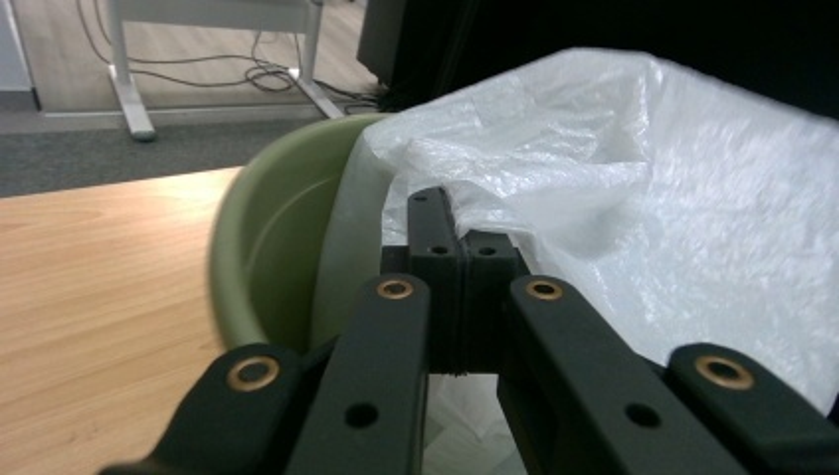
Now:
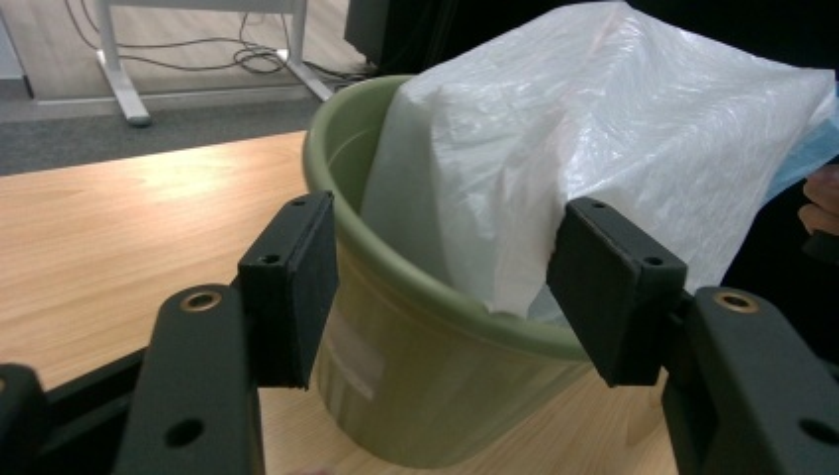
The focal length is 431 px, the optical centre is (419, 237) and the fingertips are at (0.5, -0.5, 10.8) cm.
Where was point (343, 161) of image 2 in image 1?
[302, 212]
